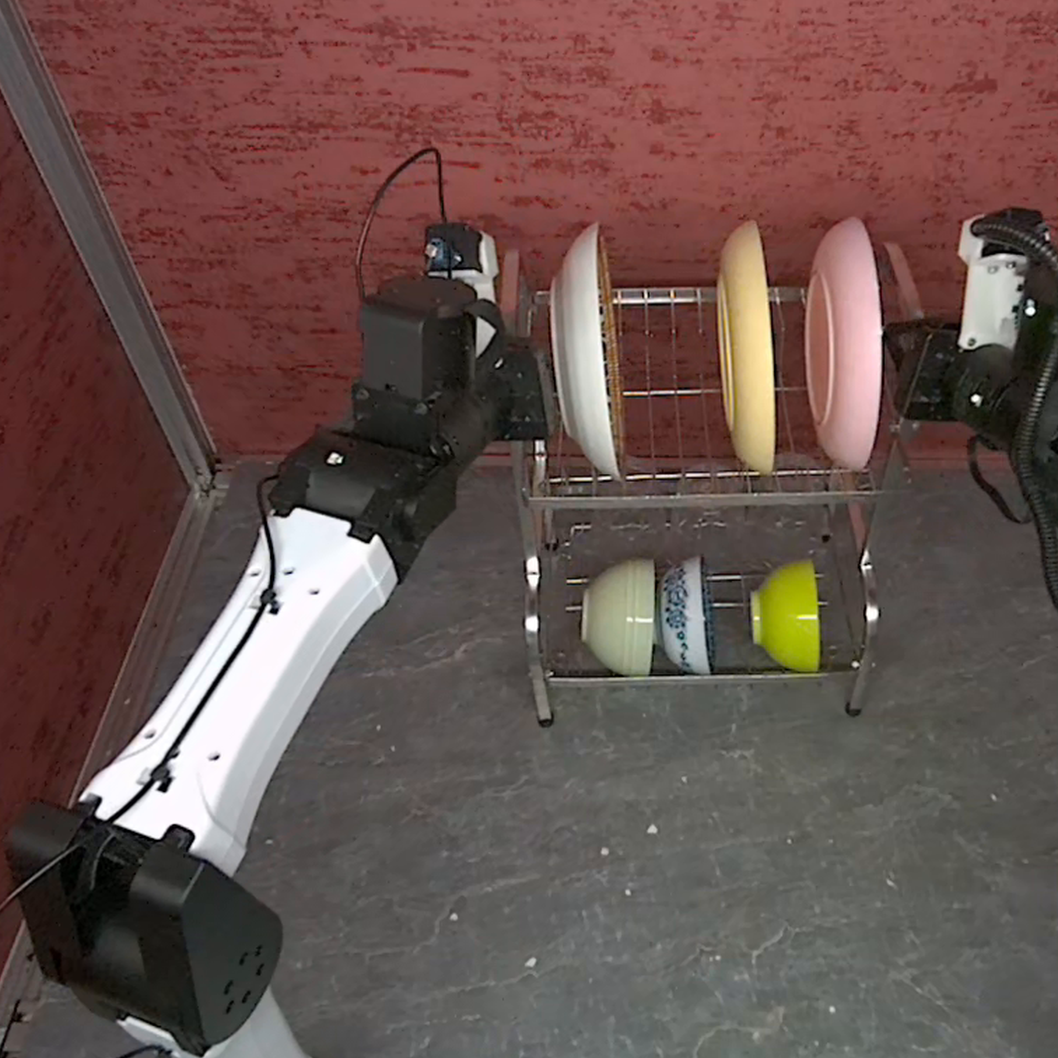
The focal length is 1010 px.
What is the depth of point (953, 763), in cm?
98.4
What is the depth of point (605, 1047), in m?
0.820
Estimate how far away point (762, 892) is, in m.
0.905
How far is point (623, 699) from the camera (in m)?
1.027
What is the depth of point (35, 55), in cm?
88.3
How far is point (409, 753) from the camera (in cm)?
99.3
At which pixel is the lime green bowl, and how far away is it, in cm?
(787, 608), 93.5 cm
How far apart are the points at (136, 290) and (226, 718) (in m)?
0.767
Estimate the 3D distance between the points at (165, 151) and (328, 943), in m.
0.744
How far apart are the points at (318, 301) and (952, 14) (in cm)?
67.9
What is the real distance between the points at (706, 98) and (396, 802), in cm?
70.6
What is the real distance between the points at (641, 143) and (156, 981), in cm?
78.5
